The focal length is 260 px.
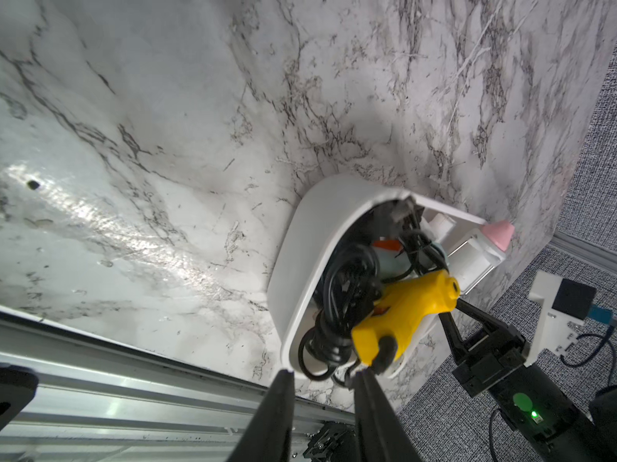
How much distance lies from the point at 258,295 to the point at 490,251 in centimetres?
24.5

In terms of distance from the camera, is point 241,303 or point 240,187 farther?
point 241,303

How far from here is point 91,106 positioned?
0.414 feet

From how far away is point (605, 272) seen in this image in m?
0.650

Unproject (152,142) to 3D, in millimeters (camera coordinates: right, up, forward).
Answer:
(-83, 45, 144)

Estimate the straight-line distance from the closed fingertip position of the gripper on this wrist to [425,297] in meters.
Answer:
0.107

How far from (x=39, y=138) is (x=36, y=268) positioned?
0.066 metres

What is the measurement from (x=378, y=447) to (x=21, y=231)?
18.0cm

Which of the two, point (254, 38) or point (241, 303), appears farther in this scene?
point (241, 303)

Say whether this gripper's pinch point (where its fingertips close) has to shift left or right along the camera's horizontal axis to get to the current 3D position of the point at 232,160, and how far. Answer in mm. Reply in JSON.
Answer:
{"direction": "left", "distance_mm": 53}

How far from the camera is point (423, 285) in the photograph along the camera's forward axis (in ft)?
0.572

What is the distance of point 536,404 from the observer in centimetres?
23.1

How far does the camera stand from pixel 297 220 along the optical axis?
202mm

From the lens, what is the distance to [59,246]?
0.472 ft

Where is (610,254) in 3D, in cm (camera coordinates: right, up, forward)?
(79.9, -5.8, 64.4)

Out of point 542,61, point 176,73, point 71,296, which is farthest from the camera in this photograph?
point 542,61

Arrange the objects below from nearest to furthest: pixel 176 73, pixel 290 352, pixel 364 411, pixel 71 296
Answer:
pixel 364 411
pixel 176 73
pixel 71 296
pixel 290 352

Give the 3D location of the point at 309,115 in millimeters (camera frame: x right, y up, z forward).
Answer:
(1, 75, 181)

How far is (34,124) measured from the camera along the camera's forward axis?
0.120 metres

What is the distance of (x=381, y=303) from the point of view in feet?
0.581

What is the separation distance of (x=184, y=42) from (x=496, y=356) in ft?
1.109

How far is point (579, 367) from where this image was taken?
1.939 ft

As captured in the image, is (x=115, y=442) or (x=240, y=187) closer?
(x=240, y=187)

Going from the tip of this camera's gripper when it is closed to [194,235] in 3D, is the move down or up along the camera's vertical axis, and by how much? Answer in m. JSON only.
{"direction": "up", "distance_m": 0.049}

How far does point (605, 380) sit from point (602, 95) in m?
0.593

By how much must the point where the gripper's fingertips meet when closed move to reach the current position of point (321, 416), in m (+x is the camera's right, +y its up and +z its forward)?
(0.017, -0.235, 0.326)

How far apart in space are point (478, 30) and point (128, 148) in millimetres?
286
